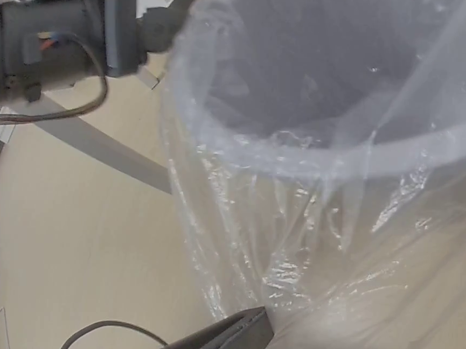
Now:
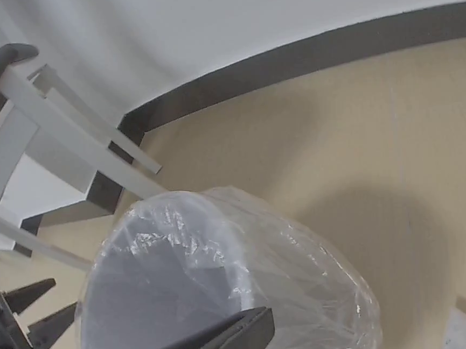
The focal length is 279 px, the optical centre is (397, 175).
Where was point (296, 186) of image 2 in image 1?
hidden
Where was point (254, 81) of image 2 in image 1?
out of view
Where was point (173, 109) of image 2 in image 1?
out of view
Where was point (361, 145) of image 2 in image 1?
out of view
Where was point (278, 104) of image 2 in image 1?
out of view
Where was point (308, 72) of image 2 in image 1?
out of view
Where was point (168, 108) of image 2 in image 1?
out of view
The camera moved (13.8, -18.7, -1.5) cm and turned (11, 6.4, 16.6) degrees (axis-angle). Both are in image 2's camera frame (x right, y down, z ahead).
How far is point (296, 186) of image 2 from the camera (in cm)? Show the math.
In image 1: hidden, so can't triangulate
Depth by eye: about 48.3 cm
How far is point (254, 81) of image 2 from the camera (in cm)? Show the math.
In image 1: out of view, so can't triangulate
Depth by eye: about 62.8 cm
